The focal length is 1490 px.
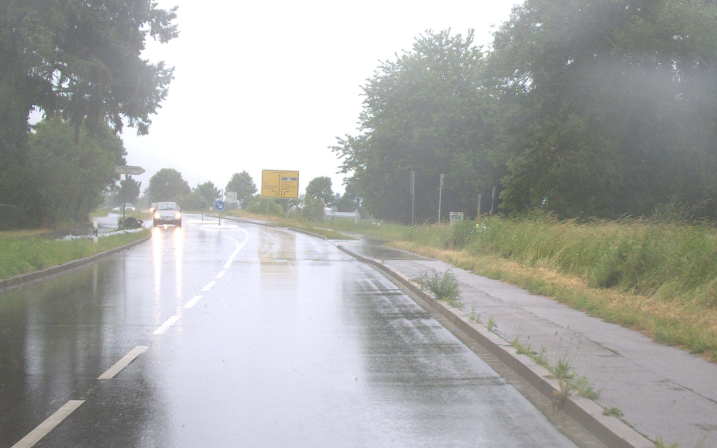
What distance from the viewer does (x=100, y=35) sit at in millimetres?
56077

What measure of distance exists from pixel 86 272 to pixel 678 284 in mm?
20224

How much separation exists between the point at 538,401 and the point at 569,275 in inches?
584

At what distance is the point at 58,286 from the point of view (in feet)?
104

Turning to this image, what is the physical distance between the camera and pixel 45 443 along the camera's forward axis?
9.58 meters

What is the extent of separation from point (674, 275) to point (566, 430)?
1086 centimetres

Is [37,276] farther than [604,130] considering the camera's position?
No

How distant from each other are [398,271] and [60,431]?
24263 millimetres

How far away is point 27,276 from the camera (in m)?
27.8

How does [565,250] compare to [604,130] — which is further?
[604,130]

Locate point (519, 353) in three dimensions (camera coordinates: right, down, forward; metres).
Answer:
(1.55, 1.24, 14.31)

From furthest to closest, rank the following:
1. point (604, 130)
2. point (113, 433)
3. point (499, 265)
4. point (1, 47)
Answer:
point (604, 130)
point (1, 47)
point (499, 265)
point (113, 433)

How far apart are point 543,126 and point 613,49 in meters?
4.84

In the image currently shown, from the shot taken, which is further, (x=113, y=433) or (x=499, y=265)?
(x=499, y=265)

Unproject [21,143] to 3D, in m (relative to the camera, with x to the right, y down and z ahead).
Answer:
(-13.24, -3.13, 58.19)

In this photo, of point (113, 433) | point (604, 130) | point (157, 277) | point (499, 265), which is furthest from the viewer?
point (604, 130)

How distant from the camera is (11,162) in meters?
58.2

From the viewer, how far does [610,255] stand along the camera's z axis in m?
26.0

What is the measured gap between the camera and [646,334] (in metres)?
16.9

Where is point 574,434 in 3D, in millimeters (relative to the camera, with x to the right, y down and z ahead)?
(1621, 1567, 11154)

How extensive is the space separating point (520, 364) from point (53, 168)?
164 ft

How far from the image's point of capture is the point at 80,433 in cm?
982

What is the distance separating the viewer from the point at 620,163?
6726 centimetres
